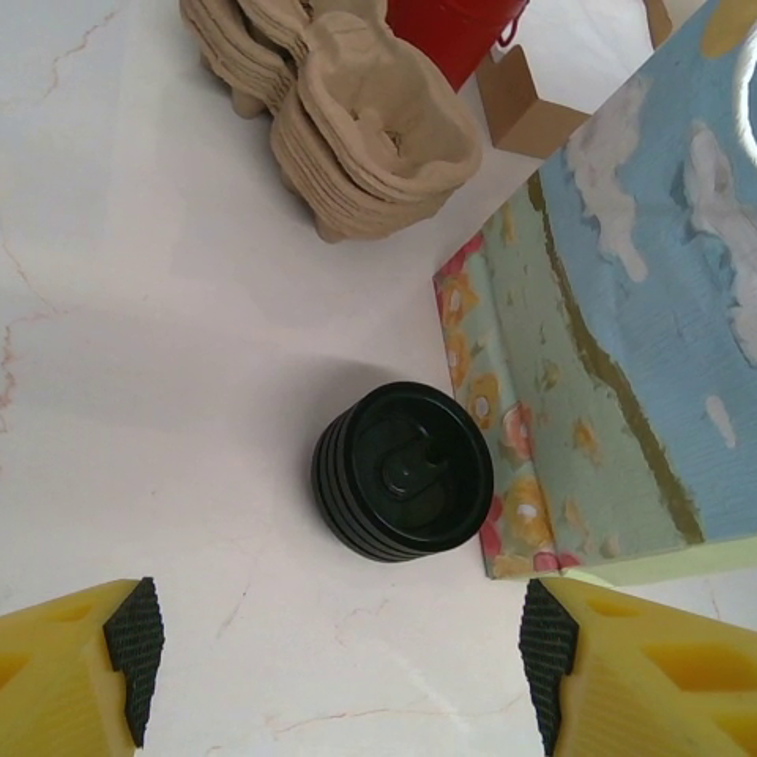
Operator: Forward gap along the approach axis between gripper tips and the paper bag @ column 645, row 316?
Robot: approx. 17.7 cm
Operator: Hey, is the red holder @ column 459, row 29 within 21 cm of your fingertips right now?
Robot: no
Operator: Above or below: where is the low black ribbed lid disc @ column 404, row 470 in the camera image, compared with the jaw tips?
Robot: above
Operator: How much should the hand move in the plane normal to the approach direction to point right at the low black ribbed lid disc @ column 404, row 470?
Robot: 3.7 cm to the right, then 11.5 cm down
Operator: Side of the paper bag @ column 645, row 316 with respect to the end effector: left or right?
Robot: right
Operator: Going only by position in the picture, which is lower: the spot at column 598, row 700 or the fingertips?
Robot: the spot at column 598, row 700
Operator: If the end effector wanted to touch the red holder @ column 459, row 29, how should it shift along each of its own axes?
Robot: 8.5 cm to the right, then 10.5 cm up, then 41.5 cm forward
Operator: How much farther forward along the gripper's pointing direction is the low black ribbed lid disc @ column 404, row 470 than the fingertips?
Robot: approx. 20.6 cm
